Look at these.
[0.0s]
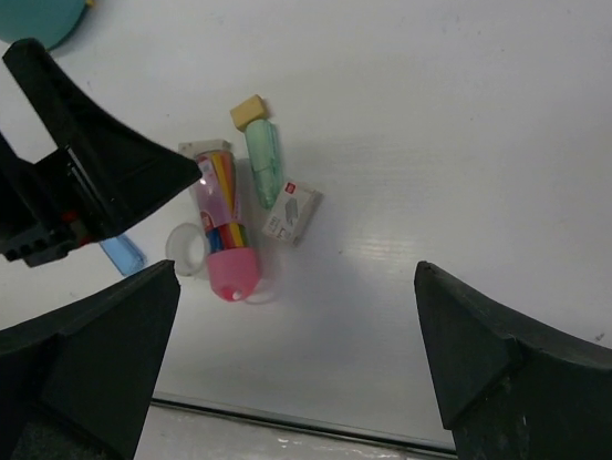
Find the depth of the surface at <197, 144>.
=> approximately 43.1cm
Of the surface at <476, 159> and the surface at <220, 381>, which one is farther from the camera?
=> the surface at <220, 381>
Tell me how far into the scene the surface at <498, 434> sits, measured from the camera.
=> approximately 8.3cm
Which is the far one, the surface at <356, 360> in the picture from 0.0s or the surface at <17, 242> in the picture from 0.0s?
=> the surface at <356, 360> in the picture from 0.0s
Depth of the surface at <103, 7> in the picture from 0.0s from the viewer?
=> approximately 52.9cm
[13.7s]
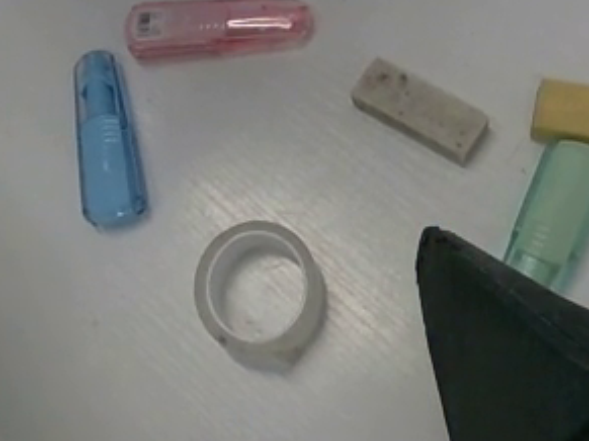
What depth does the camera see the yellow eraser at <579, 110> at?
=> approximately 31.6cm
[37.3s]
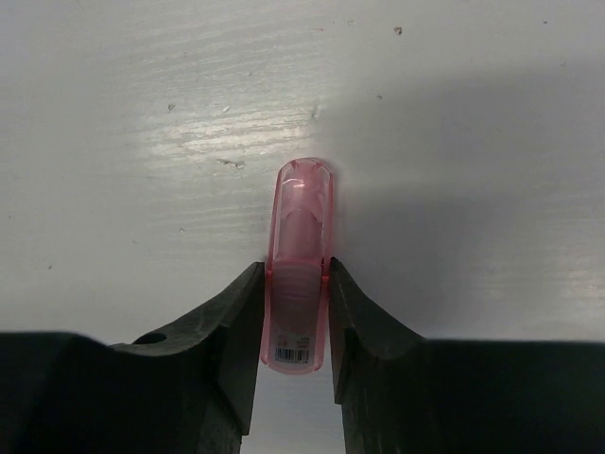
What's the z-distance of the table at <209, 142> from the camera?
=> approximately 14.0cm
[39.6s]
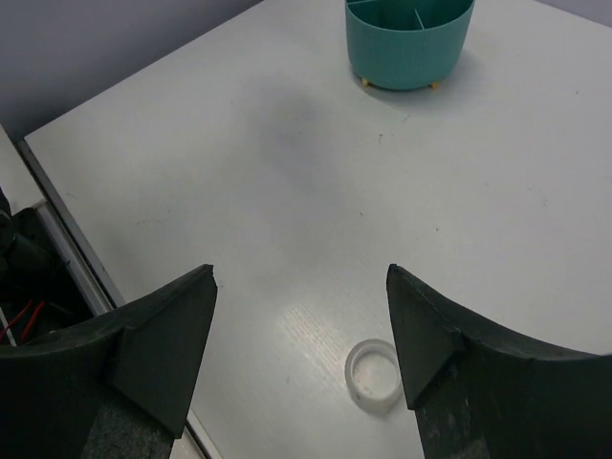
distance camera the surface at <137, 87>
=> approximately 55.4cm
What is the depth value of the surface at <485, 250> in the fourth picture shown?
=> approximately 35.9cm
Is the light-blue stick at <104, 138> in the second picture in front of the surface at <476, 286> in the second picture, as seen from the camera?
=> no
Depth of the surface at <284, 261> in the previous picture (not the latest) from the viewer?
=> approximately 13.5cm
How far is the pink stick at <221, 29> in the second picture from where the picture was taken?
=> approximately 35.0cm
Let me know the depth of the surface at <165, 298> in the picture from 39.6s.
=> approximately 10.5cm
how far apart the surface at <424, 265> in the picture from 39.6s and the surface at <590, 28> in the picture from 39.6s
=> approximately 44.6cm
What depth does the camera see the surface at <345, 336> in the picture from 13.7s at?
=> approximately 31.6cm
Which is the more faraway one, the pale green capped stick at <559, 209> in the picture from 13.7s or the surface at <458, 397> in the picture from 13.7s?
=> the pale green capped stick at <559, 209> in the picture from 13.7s
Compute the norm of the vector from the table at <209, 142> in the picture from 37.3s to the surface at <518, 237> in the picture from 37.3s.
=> approximately 12.1cm
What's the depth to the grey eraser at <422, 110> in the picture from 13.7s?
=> approximately 32.9cm
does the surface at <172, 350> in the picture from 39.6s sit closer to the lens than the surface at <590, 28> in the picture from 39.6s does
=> yes
